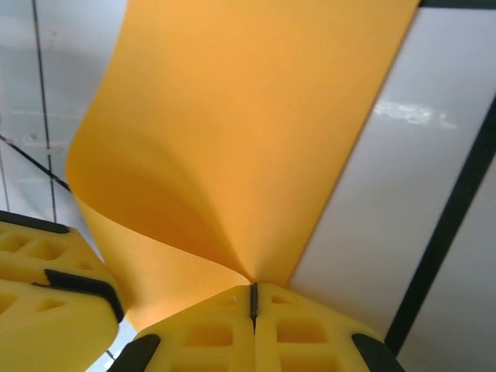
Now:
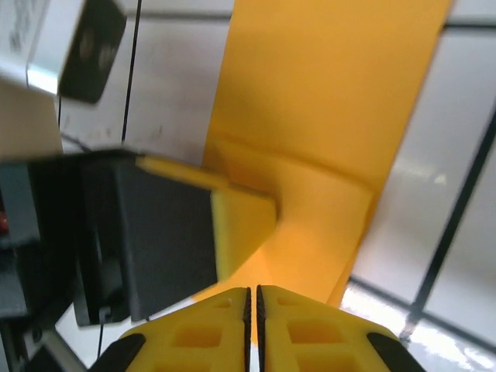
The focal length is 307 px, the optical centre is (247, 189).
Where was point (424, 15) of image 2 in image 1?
out of view
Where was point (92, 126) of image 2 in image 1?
[20, 127]
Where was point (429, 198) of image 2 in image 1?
[375, 269]
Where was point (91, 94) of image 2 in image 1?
moved
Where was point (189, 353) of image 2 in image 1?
on the gripper
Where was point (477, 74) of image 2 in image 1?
[446, 83]
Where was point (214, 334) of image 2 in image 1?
on the gripper
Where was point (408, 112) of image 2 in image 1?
[344, 140]
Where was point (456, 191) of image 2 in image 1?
[412, 266]
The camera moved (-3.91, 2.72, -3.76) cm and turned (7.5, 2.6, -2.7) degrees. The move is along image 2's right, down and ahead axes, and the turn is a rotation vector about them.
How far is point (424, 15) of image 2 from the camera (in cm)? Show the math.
Match in image 1: out of view, so can't triangulate
Depth by eye ≈ 10.6 cm
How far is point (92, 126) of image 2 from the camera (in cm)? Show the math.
Match in image 1: (20, 127)
Lens distortion: small
Without the rotation = (20, 127) rotated by (-7.5, -2.6, 2.7) degrees = (5, 156)
Disparity in x = 5 - 92 = -87 px
Pixels from centre = 5 - 247 = -242 px
Depth = (focal length * move right - pixels from centre * move ahead) / disparity = (307 * (-3.91) - (-242) * (-3.76)) / (-87) = (-1200.37 - 909.92) / (-87) = -2110.29 / (-87) = 24.3 cm
